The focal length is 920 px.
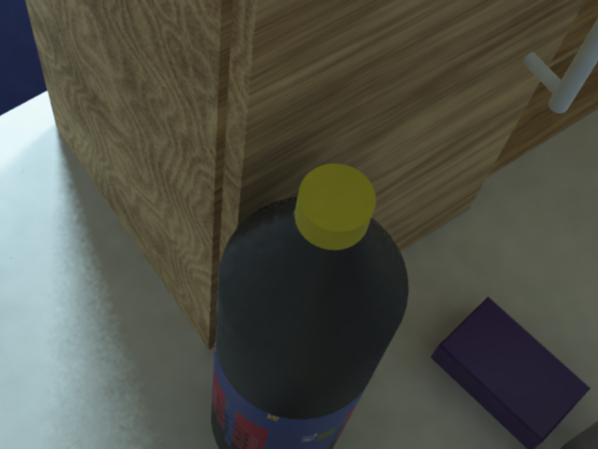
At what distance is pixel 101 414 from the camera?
61.9 centimetres

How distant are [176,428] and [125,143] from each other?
7.87 inches

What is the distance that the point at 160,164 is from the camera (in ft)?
1.663

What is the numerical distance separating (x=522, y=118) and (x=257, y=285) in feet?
1.408

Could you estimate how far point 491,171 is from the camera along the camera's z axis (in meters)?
0.732

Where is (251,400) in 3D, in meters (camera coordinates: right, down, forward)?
(-0.024, 0.090, 0.470)

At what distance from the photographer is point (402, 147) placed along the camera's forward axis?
514 millimetres

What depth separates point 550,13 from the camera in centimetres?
49.1

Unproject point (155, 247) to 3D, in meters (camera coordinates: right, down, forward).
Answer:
(-0.098, 0.016, 0.627)

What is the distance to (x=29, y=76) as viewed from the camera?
122.3 cm

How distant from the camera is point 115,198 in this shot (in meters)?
0.662

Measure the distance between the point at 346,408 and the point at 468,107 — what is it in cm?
18.3

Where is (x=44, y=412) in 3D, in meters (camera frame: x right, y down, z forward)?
(-0.172, 0.126, 0.616)

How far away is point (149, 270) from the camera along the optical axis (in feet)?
2.202

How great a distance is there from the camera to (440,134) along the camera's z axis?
1.759ft

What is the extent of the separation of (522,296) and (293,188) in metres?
0.292

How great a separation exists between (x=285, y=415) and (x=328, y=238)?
148 millimetres

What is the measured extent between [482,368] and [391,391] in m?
0.065

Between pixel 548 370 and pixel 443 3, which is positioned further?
pixel 548 370
